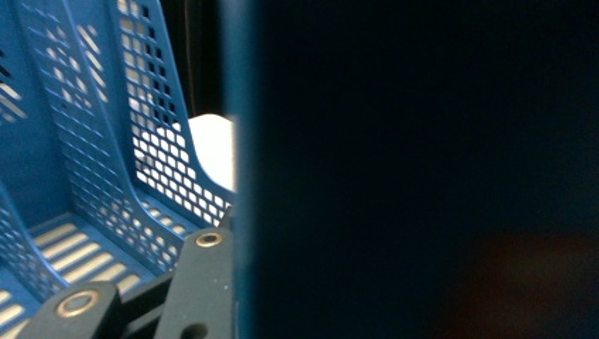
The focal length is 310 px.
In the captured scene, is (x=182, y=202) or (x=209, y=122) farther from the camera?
(x=209, y=122)

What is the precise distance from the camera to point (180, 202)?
1.311 feet

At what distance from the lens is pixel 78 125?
295mm

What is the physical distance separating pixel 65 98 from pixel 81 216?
16.4cm

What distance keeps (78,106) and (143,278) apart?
0.605ft

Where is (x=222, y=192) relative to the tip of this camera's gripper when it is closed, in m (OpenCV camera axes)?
(-0.098, 0.019, 0.237)

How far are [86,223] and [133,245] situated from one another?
9.3 centimetres

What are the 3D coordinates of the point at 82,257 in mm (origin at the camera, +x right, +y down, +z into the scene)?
(-240, 97, 335)

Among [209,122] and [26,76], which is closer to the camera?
[26,76]

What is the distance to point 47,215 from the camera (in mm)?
365

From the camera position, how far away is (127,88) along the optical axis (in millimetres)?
364

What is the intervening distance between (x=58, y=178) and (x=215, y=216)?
0.187 m

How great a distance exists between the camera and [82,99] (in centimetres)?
27.3

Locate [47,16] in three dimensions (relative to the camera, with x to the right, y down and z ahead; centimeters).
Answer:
(-20.8, -12.6, 25.1)

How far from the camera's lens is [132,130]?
15.37 inches

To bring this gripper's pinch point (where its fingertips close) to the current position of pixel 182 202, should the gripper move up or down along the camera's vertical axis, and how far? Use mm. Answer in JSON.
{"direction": "down", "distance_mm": 36}

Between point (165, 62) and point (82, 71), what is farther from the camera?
point (165, 62)

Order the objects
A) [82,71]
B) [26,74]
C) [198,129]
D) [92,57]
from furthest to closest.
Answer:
[198,129]
[92,57]
[26,74]
[82,71]

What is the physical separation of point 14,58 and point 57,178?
5.37 inches

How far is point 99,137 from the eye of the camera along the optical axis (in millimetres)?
285

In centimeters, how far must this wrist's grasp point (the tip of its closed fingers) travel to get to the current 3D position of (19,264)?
31.9

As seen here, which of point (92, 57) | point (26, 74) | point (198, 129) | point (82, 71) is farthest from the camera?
point (198, 129)

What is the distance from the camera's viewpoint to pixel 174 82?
32.4 cm

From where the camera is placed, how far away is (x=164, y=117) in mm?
361

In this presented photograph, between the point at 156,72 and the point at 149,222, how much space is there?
164 millimetres

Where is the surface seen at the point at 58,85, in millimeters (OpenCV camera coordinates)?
(-226, -79, 285)
